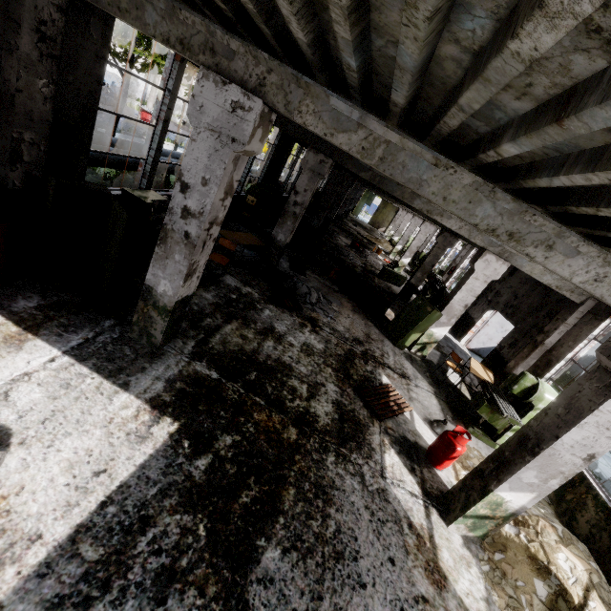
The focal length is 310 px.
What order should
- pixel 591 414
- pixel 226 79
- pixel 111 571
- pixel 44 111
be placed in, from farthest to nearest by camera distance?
pixel 44 111 → pixel 591 414 → pixel 226 79 → pixel 111 571

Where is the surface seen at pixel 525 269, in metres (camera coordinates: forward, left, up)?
(8.92, -6.43, 1.05)

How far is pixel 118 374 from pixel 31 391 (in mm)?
928

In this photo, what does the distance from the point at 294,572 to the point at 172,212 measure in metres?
4.56

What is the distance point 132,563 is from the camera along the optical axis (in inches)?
109

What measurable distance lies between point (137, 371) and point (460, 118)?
16.1 feet

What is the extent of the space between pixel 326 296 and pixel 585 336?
24.6ft

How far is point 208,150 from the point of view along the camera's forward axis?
12.3 ft

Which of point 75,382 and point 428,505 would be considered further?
point 428,505

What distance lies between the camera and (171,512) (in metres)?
3.25

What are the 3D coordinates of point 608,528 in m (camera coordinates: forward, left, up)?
(5.76, -5.71, -4.20)

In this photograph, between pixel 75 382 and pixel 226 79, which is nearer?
pixel 226 79

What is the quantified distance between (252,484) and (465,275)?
8686 millimetres

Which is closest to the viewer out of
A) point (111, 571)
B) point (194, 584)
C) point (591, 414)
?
point (111, 571)

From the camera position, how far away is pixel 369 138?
338 centimetres

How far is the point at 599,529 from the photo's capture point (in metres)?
5.88

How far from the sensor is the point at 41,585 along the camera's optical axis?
2418 mm

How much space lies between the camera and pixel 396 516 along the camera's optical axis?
4.59 metres

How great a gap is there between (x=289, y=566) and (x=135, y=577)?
1.56 metres

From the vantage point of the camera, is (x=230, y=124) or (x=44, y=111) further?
(x=44, y=111)

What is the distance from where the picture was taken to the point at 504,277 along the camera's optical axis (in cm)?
1402

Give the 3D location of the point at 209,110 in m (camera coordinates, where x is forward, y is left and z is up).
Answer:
(3.59, 1.13, 2.29)

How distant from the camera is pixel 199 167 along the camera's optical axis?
3.84 m
